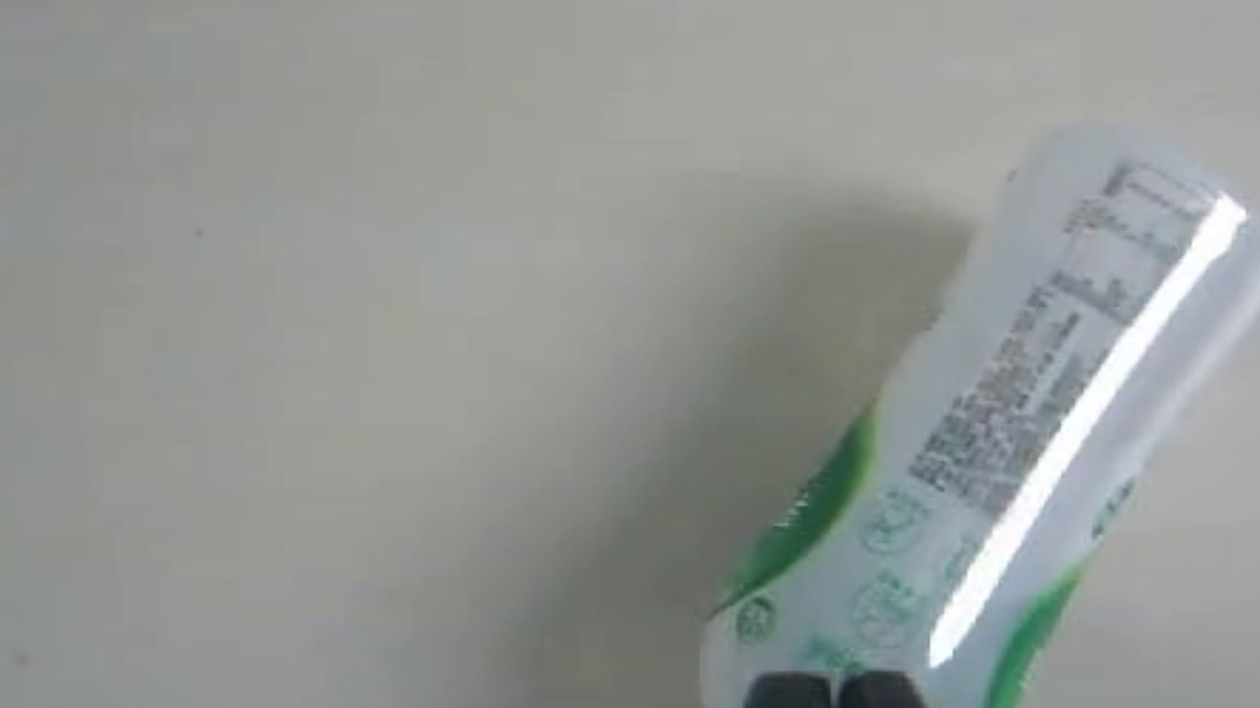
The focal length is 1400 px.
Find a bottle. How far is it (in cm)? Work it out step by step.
Location: (928, 558)
Endpoints: (832, 456), (1064, 599)
Size in the image = √((1064 - 832)² + (599 - 456)²) = 273 px
Physical size ≈ 5.4 cm
Distance = focal length · physical size / size in the image = 1400 · 5.4 / 273 = 27.7 cm
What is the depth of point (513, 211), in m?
0.362
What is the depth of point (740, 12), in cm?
37.4
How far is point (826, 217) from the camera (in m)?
0.354
